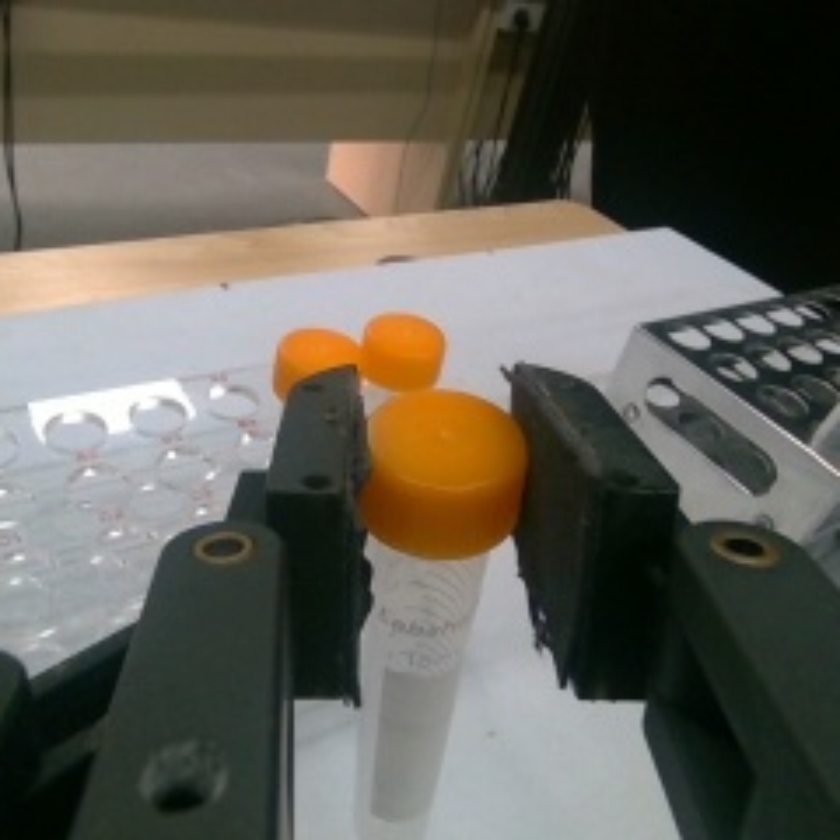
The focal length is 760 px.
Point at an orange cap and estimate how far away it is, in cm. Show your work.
Location: (400, 337)
Endpoints: (362, 351), (442, 351)
Size in pixels = 442 - 362 = 80 px
Physical size: about 2.0 cm
Depth = focal length * physical size / size in pixels = 760 * 2.0 / 80 = 19.0 cm
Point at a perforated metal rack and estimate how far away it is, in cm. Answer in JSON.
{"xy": [729, 379], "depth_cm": 29.5}
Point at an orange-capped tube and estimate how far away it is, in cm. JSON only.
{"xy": [313, 348], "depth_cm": 17.4}
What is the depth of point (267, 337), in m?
0.396
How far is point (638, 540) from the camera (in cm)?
7.6
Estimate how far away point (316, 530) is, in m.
0.077
